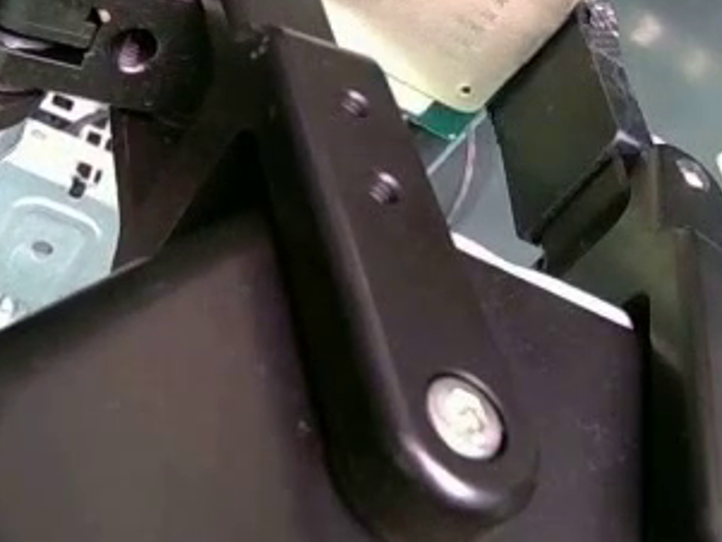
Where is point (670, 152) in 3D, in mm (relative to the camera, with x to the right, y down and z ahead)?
(42, -16, 129)

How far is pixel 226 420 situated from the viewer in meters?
0.068

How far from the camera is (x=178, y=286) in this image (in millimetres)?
74

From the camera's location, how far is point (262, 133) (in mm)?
88

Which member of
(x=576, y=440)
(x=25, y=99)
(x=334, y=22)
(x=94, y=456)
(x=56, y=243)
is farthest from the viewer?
(x=56, y=243)

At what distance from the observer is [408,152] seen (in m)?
0.089

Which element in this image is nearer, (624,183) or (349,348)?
(349,348)

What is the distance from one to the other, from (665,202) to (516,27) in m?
0.045

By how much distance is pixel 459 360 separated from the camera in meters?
0.072

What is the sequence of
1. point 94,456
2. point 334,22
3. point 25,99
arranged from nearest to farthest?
point 94,456, point 25,99, point 334,22

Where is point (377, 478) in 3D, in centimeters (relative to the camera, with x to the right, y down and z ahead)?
(0.1, 1.4, 6.6)

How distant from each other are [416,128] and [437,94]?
11 mm

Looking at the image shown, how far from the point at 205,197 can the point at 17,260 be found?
0.699 ft

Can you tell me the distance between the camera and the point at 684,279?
100 millimetres

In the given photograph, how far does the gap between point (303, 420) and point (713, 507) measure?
33 millimetres

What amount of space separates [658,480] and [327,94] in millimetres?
45

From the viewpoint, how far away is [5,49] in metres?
0.100

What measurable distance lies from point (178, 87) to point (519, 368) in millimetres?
54

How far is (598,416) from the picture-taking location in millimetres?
88

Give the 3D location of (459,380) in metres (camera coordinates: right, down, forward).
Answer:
(0.007, 0.008, 0.071)

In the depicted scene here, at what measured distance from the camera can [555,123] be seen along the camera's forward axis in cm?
14.5

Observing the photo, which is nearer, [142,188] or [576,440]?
[576,440]
